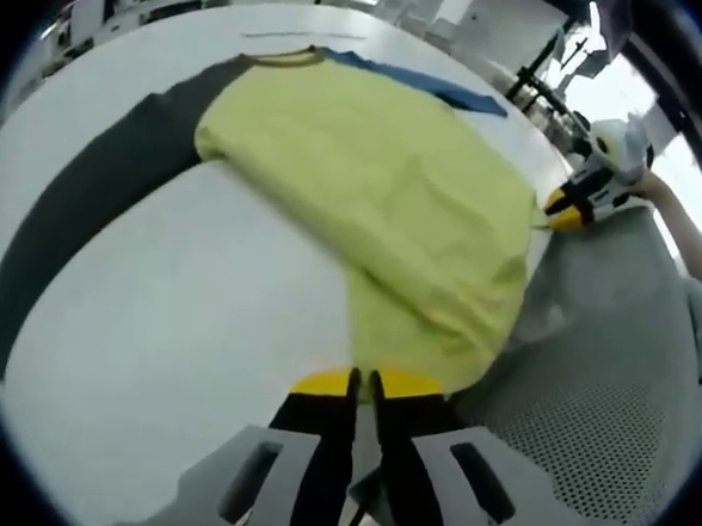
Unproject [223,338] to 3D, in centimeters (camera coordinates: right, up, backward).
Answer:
(-6.3, -3.7, -11.0)

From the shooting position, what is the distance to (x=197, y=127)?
0.519 feet

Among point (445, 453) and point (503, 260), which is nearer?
point (445, 453)

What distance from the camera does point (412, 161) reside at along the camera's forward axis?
20.9cm

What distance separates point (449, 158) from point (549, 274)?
0.561 ft

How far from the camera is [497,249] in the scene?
0.604ft

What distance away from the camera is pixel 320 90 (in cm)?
23.1

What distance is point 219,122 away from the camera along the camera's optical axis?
16.4 centimetres

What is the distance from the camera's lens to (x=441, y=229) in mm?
178

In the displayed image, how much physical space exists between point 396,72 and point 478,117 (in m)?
0.16

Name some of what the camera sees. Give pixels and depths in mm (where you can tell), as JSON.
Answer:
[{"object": "white table", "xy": [185, 328], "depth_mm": 106}, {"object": "yellow shirt", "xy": [377, 184], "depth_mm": 180}, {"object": "dark grey sleeve", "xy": [77, 221]}]

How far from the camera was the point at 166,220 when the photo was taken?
125 mm

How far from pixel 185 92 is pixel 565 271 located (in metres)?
0.48

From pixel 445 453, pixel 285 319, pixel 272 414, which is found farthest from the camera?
pixel 285 319

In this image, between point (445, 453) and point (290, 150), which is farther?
point (290, 150)

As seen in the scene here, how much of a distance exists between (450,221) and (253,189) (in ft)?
0.48

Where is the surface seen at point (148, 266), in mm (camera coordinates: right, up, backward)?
(-116, -2, -111)

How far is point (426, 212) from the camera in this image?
7.14 inches
